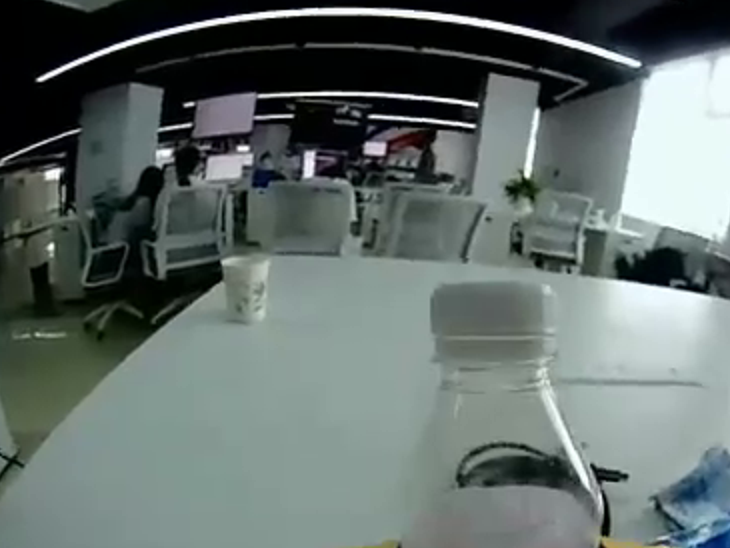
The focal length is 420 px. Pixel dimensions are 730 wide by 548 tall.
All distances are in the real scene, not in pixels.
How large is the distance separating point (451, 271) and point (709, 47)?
3834 millimetres

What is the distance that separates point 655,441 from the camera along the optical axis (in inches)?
11.53

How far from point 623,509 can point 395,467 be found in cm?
17.0

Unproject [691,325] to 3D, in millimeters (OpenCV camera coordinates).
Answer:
(625, 73, 644)

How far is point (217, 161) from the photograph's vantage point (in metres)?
3.21

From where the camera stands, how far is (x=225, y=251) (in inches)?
110.10

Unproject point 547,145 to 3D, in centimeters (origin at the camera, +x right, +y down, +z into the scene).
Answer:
(261.6, -209.0, 590.0)

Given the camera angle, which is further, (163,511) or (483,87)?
(483,87)

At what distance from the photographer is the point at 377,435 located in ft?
1.07

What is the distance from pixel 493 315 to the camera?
0.252ft

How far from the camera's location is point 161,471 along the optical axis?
27.5 centimetres

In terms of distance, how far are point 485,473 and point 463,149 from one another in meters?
6.03

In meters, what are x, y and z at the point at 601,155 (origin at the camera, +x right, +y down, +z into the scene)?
(2.691, -1.576, 4.433)

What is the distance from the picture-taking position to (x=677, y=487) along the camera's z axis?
205 millimetres

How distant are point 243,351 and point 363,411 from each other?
19.5 centimetres

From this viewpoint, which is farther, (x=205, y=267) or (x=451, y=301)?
(x=205, y=267)

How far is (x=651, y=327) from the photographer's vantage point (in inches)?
24.13

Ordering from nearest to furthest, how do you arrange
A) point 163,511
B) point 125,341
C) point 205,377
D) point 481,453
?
point 481,453
point 163,511
point 205,377
point 125,341

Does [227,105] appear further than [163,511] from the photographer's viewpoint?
Yes

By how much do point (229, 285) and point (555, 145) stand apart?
20.603 feet

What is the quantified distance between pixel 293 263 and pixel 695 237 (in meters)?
2.62

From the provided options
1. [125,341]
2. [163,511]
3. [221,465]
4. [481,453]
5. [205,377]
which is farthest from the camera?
[125,341]

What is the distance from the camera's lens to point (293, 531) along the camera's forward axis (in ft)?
0.73
